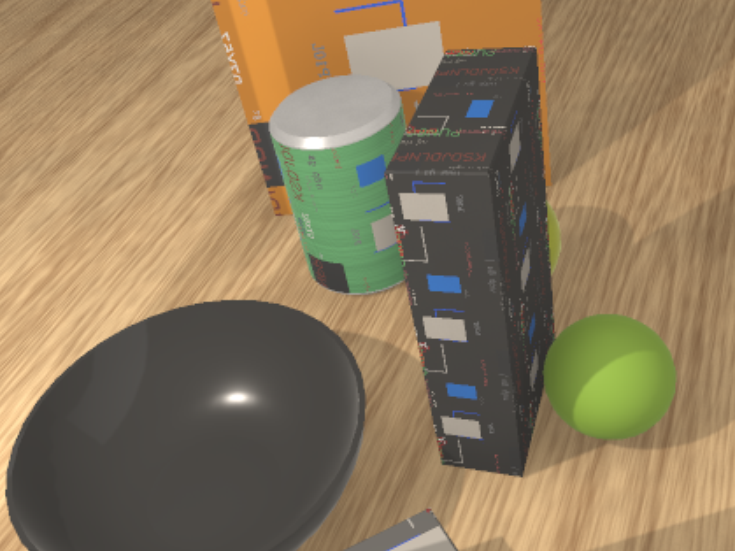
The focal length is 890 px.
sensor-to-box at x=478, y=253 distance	33 cm.
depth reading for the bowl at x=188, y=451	45 cm.
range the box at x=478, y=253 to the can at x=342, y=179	16 cm.
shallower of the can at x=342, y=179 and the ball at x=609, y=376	The ball.
